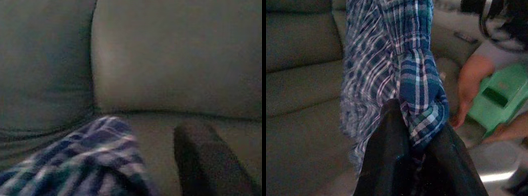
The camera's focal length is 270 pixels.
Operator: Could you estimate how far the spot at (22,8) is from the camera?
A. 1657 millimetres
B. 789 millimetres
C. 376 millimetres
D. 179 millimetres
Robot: B
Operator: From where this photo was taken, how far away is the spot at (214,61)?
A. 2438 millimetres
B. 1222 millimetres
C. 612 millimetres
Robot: C
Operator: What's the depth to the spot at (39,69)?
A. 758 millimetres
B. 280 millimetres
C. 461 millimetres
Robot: A
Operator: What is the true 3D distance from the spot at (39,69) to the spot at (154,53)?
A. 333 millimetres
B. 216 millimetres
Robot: A
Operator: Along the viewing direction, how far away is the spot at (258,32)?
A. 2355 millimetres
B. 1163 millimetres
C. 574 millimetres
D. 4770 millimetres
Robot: C
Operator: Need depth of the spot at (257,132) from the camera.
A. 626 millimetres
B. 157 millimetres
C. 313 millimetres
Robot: A
